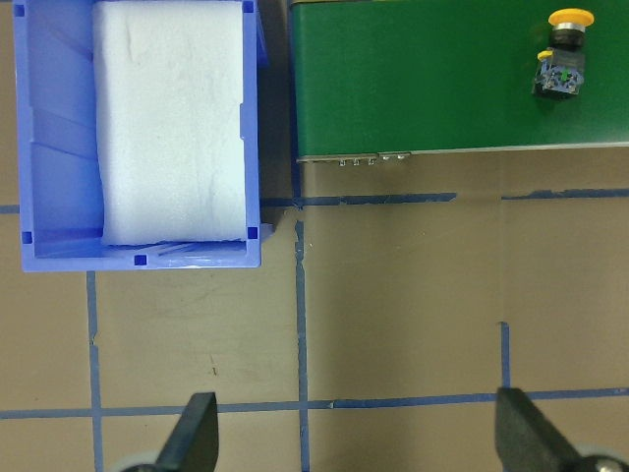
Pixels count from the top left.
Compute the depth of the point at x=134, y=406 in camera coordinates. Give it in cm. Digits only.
52.7
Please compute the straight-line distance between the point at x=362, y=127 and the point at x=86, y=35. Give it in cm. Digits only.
30.2
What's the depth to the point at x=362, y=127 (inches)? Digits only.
17.6
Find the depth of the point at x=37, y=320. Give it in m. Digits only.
0.519
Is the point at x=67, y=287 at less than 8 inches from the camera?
No
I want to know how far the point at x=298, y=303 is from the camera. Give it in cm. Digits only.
52.6
